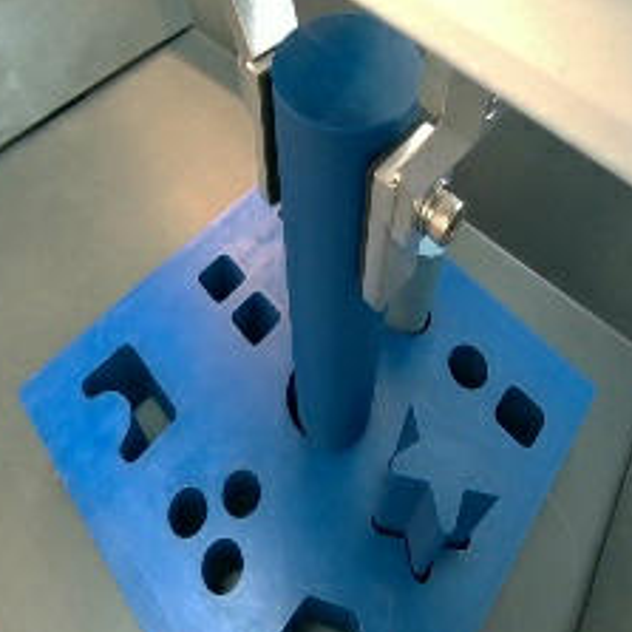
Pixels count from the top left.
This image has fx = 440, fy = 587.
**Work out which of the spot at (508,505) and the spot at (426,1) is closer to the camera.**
That would be the spot at (426,1).

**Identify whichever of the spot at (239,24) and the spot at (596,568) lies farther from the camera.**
I'd go with the spot at (596,568).

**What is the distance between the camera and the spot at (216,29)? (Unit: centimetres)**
Around 47.3 cm.

